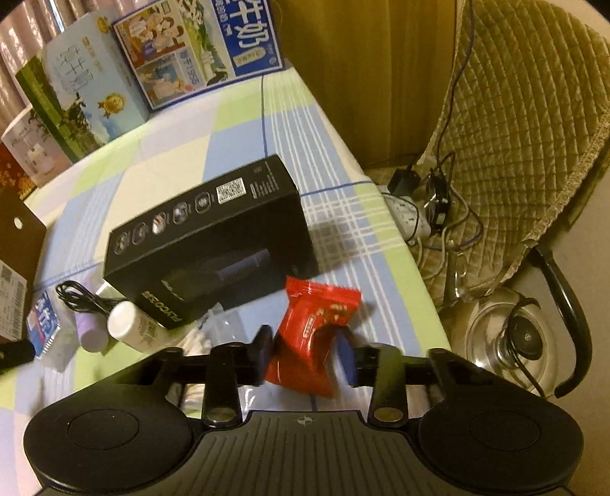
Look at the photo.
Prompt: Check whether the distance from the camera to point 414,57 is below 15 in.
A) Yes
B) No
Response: B)

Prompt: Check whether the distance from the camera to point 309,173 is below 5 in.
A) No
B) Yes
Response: A)

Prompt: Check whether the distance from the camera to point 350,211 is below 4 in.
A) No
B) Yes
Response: A)

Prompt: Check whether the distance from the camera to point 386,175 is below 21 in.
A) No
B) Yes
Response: A)

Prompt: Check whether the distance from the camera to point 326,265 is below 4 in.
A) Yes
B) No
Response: B)

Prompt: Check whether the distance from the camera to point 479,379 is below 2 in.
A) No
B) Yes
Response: A)

